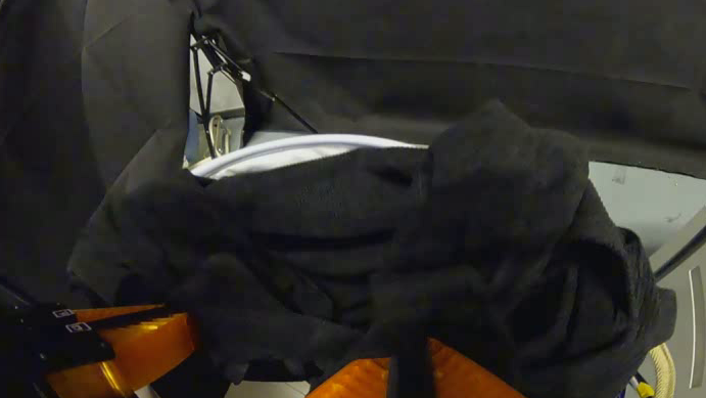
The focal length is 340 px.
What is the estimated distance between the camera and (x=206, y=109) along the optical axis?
0.954 metres

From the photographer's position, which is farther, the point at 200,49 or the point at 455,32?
the point at 200,49

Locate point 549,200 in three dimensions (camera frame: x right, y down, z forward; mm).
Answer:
(109, 1, 159)

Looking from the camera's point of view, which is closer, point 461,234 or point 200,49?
point 461,234

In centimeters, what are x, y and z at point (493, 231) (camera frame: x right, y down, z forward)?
(7.9, 2.1, 17.0)

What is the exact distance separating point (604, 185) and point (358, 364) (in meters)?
1.039

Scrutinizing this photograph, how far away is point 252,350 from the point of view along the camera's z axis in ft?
0.599

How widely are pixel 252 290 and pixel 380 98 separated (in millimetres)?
860

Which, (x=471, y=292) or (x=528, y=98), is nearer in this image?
(x=471, y=292)

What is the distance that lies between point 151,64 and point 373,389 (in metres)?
0.965

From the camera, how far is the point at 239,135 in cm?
115.8

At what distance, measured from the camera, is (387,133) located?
1047mm

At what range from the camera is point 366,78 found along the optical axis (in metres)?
0.892

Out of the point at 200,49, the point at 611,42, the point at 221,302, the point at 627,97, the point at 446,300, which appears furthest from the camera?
the point at 200,49

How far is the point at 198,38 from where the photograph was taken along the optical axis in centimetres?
77.8

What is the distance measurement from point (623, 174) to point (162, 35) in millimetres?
1482

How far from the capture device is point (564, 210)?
0.512 feet

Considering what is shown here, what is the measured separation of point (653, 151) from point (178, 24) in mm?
1543

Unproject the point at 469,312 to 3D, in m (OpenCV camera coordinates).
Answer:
(0.060, 0.069, 0.155)

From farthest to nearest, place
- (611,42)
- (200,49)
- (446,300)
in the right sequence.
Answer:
(200,49) > (611,42) > (446,300)

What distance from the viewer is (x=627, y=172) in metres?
0.784

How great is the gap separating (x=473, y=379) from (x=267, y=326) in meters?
0.133

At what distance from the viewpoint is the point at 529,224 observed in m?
0.163
